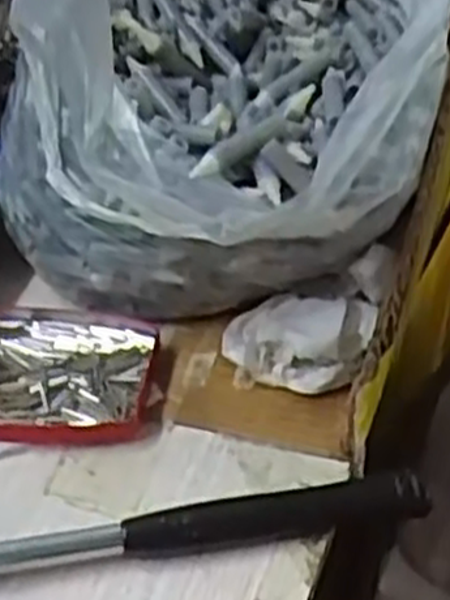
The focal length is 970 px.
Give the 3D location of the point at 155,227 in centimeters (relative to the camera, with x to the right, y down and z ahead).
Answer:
(-3.0, -3.1, 43.2)

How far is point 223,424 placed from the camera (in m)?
0.460

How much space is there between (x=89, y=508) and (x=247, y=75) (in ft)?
0.770

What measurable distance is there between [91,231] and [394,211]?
5.72 inches

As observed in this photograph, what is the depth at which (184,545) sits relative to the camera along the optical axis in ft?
1.298

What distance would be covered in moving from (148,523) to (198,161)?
157 millimetres

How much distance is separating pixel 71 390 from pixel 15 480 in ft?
0.187

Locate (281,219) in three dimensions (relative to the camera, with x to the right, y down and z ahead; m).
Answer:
(0.024, -0.034, 0.419)

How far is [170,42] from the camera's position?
1.645 ft

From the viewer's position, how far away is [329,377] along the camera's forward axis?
18.16 inches

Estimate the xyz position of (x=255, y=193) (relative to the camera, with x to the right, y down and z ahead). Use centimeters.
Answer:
(1.3, -4.5, 42.6)

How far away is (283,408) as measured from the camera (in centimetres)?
46.5

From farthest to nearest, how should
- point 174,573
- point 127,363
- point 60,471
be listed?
point 127,363 > point 60,471 > point 174,573

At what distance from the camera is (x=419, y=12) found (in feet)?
1.543

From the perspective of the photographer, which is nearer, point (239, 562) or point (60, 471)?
point (239, 562)

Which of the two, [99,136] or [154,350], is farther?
[154,350]

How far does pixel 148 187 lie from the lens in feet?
1.408

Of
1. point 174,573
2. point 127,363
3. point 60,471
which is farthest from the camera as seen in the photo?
point 127,363

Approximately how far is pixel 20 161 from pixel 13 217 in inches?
1.22

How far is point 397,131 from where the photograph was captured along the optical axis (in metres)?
0.443

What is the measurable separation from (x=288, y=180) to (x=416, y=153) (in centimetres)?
6.5

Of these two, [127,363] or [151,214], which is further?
[127,363]

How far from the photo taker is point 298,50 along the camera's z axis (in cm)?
49.6
